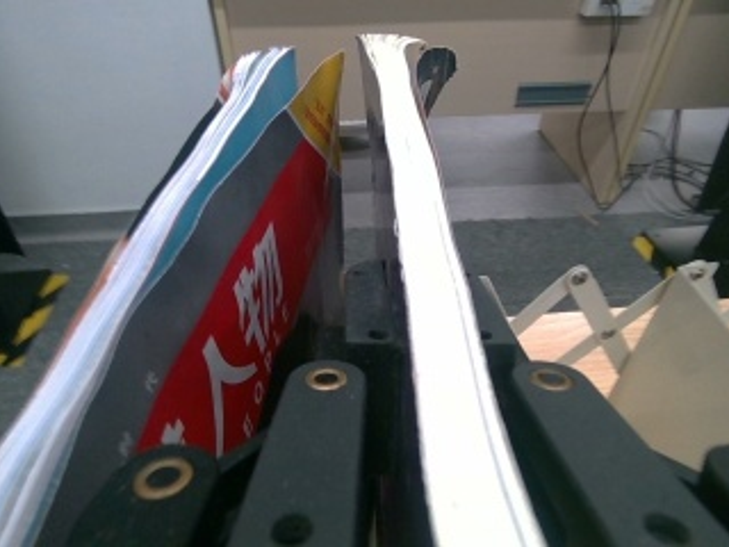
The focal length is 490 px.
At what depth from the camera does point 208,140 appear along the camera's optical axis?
11.5cm

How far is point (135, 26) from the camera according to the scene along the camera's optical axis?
3.913 feet

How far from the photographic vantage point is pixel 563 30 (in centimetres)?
131.2

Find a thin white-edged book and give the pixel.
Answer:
(431, 343)

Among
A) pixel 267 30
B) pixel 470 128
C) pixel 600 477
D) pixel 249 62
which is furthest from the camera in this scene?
pixel 470 128

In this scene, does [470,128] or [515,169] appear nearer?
[515,169]

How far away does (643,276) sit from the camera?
144.3cm

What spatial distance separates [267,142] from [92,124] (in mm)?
1493

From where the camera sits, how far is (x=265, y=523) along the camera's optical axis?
0.160ft

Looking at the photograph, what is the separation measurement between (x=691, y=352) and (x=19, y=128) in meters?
1.63

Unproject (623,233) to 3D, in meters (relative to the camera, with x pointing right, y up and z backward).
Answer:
(0.832, 0.129, -1.599)

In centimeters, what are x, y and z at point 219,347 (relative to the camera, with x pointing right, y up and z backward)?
(-3.1, -1.6, -10.4)

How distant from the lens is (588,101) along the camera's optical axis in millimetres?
1463

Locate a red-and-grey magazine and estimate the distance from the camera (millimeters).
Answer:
(217, 331), 102 millimeters

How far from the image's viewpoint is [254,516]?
50 millimetres

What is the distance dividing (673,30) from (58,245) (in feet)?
6.24

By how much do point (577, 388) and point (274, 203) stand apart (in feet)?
0.25

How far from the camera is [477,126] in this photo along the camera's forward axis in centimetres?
214.5

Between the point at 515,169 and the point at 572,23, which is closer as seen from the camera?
the point at 572,23
